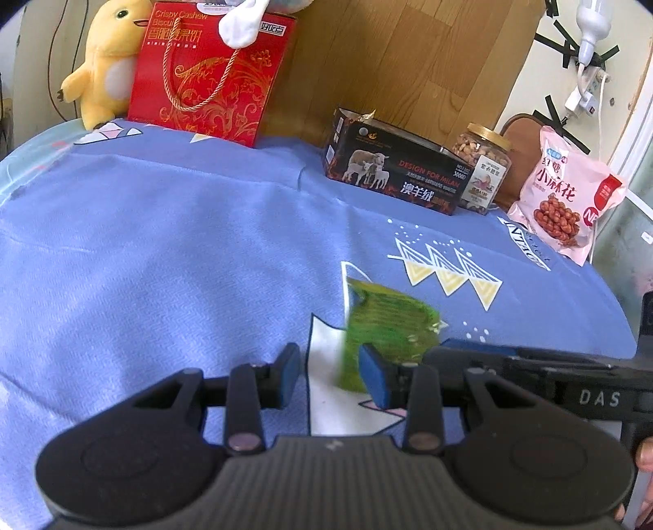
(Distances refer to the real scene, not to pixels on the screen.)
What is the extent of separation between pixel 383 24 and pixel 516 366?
513mm

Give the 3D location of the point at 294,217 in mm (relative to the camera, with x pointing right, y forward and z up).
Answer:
(-34, 260, 54)

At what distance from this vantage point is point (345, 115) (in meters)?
0.334

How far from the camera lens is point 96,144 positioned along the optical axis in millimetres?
250

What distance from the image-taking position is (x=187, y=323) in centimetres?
15.2

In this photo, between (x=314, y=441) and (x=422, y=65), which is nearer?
(x=314, y=441)

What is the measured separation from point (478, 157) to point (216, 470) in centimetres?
53.1

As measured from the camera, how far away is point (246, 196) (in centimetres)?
26.3

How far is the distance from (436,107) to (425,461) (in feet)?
1.858

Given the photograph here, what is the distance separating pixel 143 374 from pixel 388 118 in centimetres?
52.4

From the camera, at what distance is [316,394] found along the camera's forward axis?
0.151 metres

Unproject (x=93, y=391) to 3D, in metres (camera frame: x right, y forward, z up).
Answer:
(-0.114, 0.104, -0.053)

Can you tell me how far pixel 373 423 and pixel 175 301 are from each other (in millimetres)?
129

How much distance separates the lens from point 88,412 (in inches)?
3.78

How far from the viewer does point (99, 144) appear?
252 mm

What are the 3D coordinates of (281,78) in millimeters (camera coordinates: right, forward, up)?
(-85, 414, 331)

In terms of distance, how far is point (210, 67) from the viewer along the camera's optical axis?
293 mm

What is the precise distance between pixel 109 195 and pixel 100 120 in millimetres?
231

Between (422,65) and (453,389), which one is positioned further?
(422,65)

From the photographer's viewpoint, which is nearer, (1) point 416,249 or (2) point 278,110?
(1) point 416,249

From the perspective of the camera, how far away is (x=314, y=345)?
171 millimetres

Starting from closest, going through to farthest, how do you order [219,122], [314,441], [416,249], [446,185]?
1. [314,441]
2. [416,249]
3. [219,122]
4. [446,185]

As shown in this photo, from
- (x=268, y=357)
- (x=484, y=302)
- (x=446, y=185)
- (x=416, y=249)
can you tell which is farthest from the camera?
(x=446, y=185)
